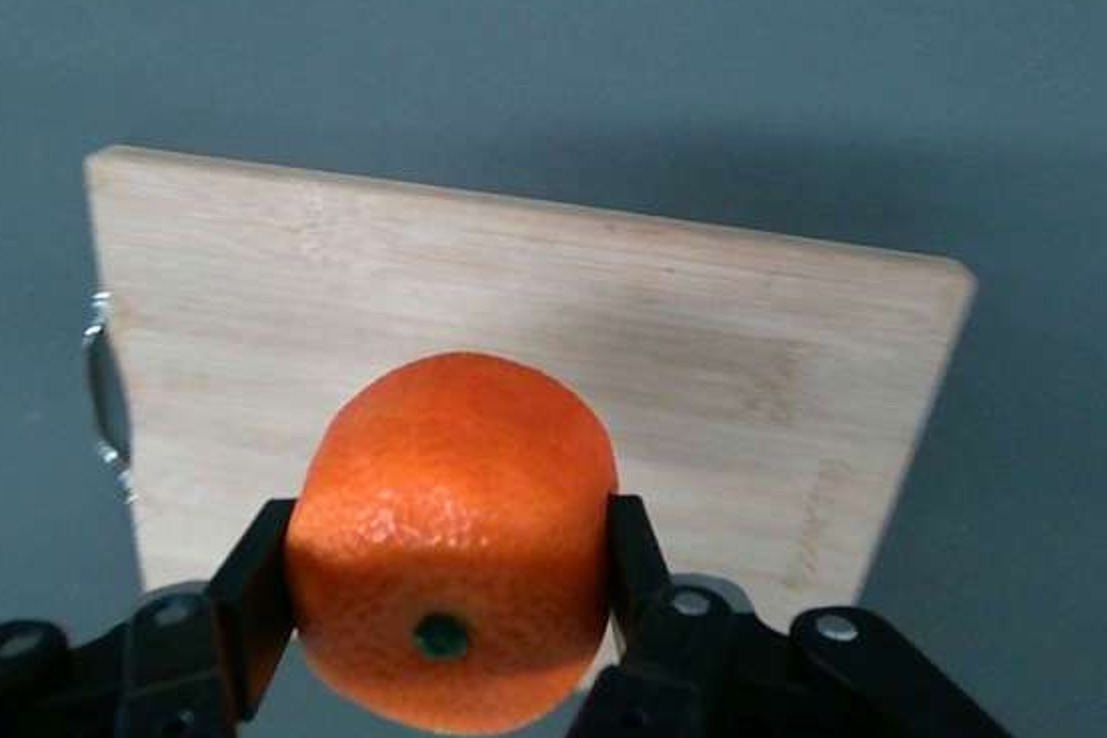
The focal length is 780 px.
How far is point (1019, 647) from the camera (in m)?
0.340
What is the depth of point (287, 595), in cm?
14.0
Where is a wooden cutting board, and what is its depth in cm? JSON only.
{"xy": [659, 323], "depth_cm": 29.1}
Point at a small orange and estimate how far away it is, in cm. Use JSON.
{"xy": [447, 535], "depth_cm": 12.9}
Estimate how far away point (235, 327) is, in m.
0.318
